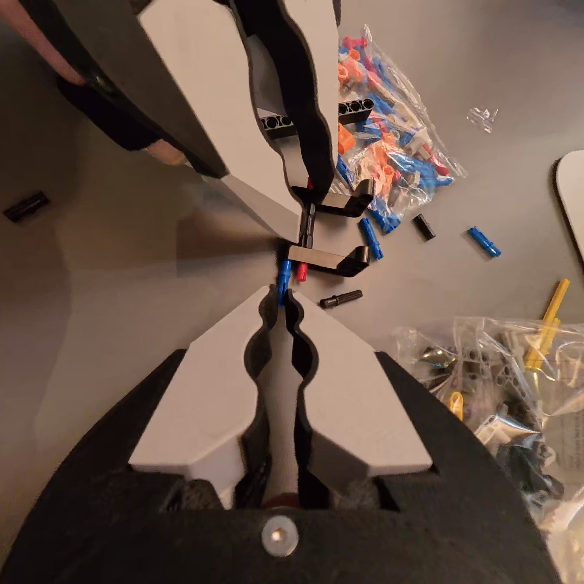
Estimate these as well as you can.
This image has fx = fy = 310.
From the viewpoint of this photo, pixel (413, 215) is 193 millimeters away.
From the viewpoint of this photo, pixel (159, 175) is 153 millimeters away.
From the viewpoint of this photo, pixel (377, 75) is 206 millimeters away.
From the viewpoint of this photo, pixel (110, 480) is 56 millimeters away.
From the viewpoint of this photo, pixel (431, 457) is 63 millimeters away.
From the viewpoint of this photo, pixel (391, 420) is 71 millimeters away.
